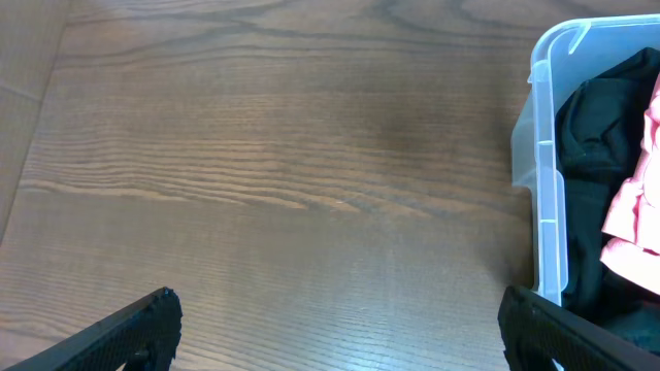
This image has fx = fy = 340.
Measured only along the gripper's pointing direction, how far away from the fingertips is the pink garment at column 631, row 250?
0.114 meters

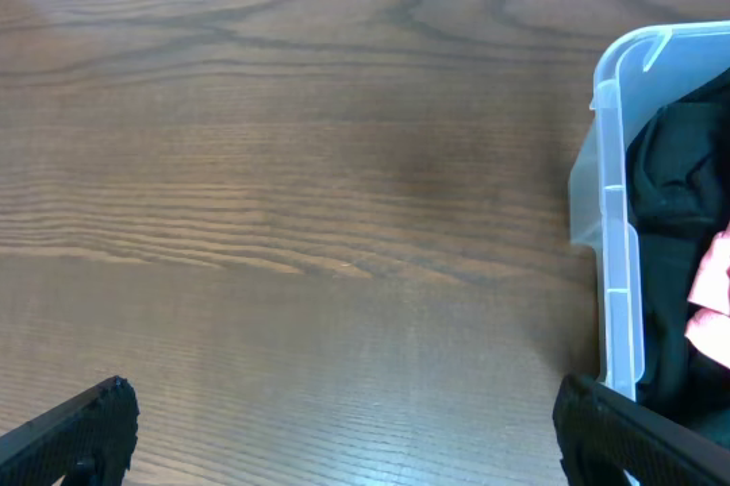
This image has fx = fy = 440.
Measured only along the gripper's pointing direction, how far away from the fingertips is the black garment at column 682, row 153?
0.178 meters

